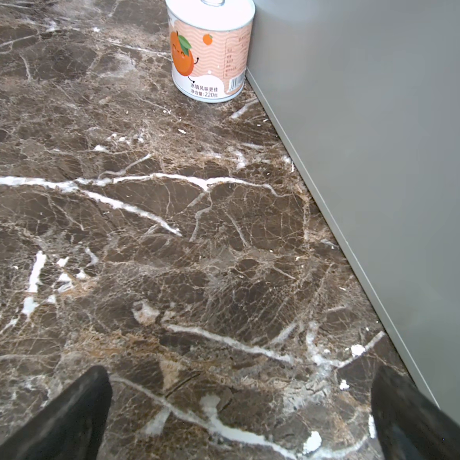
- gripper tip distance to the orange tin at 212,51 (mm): 233
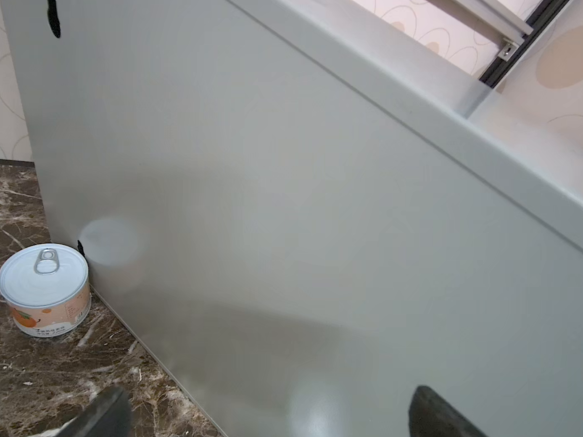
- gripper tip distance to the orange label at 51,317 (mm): 297
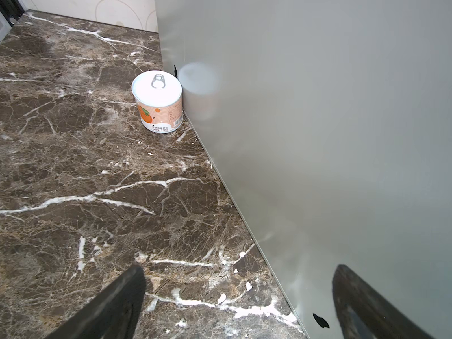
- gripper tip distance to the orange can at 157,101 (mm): 283
